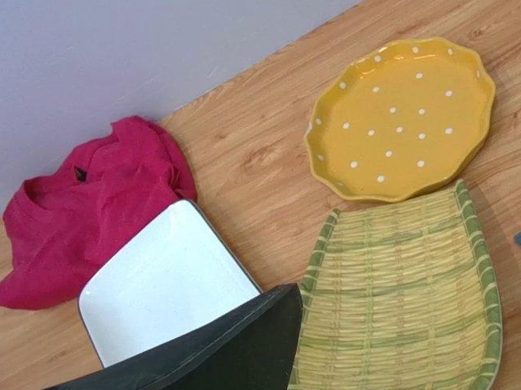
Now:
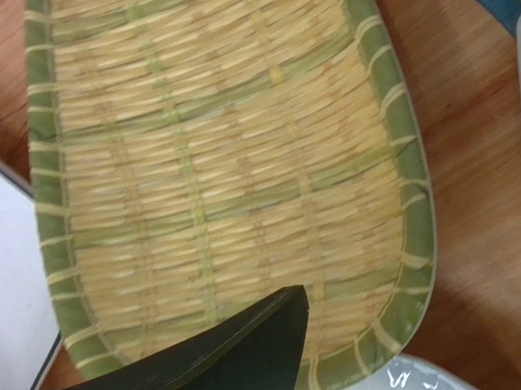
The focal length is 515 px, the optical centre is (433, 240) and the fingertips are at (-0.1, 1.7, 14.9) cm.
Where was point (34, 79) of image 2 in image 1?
[312, 263]
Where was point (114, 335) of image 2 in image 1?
out of view
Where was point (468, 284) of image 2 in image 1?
out of view
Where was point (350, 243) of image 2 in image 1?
[452, 362]
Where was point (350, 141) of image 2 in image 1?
[463, 311]
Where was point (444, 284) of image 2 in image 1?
out of view
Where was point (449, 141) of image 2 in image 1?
[514, 327]
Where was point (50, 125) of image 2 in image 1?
[311, 284]
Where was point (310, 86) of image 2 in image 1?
[447, 286]
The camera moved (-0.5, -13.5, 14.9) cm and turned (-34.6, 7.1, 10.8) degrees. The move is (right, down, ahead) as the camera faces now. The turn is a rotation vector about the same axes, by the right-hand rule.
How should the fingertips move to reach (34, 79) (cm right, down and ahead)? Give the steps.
Match in image 1: (312, 263)
Lens distortion: small
Corrected for the turn = (312, 263) rotated by (34.6, -7.1, -10.8) degrees = (188, -50)
Shift in x = 188 − 34 = 154 px
Pixels from centre = 188 − 433 = -245 px
Depth = (focal length × move right − pixels from centre × move ahead) / shift = (515 × (-0.5) − (-245) × 14.9) / 154 = (-257.5 − (-3650.5)) / 154 = 3393 / 154 = 22.0 cm
Right of the camera ≈ -17.3 cm
Down from the camera ≈ -7.0 cm
Offset = (right, down, depth) − fingertips = (-17.3, -7.0, 22.0) − (-0.1, 1.7, 14.9) = (-17.2, -8.7, 7.1) cm
Is that point where the fingertips would close? no
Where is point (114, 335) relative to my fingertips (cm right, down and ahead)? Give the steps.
Match in image 1: out of view, so can't triangulate
Depth ≈ 21.3 cm
Right of the camera ≈ -13.4 cm
Down from the camera ≈ 4.0 cm
Offset = (right, down, depth) − fingertips = (-13.4, 4.0, 21.3) − (-0.1, 1.7, 14.9) = (-13.3, 2.3, 6.4) cm
Is that point where the fingertips would close? no
